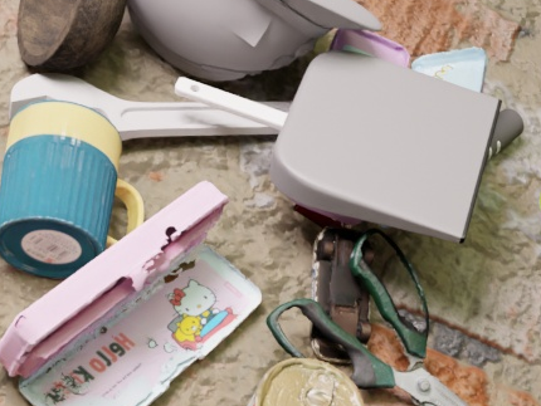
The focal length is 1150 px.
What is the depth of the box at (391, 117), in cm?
99.0
